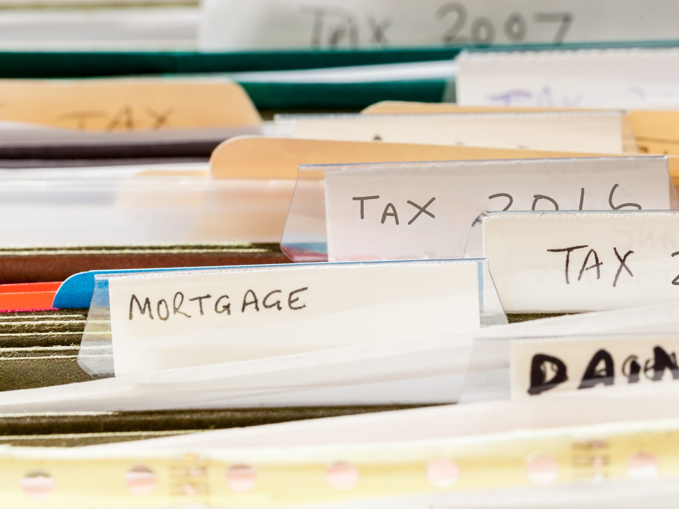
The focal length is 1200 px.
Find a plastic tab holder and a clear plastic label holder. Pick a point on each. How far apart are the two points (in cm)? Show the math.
Plastic tab holder: at (277, 311), depth ≈ 16.6 cm
Clear plastic label holder: at (100, 303), depth ≈ 16.5 cm
Offset across the image ≈ 2.4 cm
Depth offset = 16.6 - 16.5 = 0.1 cm
Straight-line distance = √(offset across the image² + depth offset²) = √(2.4² + 0.1²) = 2.4 cm
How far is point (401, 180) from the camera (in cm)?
17.5
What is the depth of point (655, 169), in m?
0.175
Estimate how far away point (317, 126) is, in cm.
18.9
